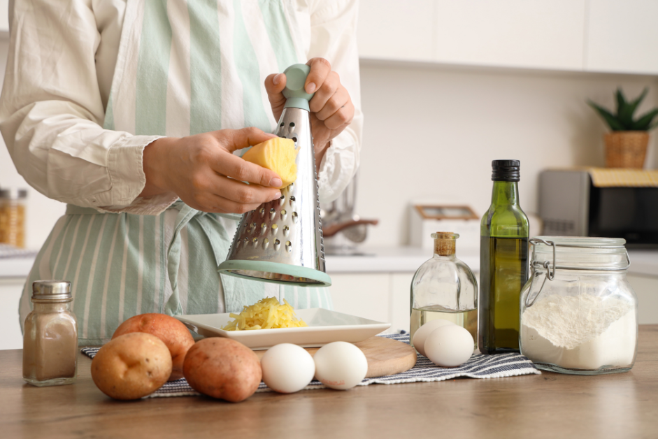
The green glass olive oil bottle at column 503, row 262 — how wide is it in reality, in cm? 4.9 centimetres
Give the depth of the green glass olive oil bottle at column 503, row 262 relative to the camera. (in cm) 104.4 centimetres
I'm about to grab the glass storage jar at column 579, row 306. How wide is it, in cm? 11.4 centimetres
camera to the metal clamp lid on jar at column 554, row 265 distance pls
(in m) 0.968 metres
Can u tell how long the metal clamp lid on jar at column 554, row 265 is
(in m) 0.094 metres
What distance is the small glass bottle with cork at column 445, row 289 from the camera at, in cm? 104.6 centimetres
